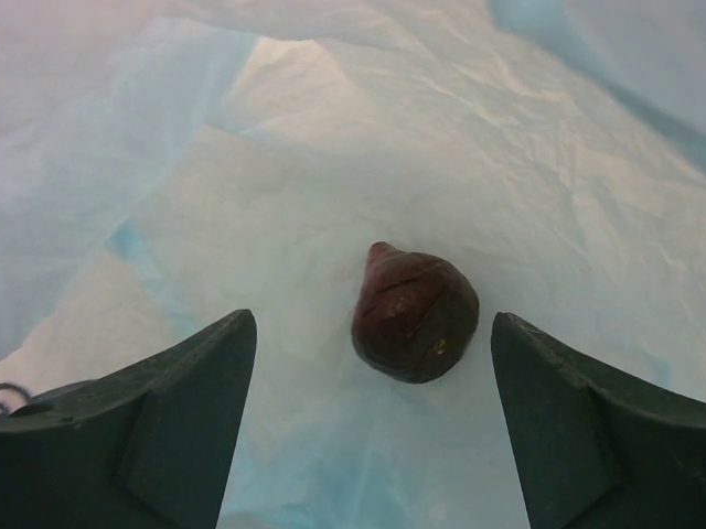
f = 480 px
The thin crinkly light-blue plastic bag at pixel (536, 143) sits 0.13 meters from the gripper's fingertips.
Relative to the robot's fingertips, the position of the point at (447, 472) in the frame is lower.
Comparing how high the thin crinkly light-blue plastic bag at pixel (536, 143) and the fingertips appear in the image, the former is higher.
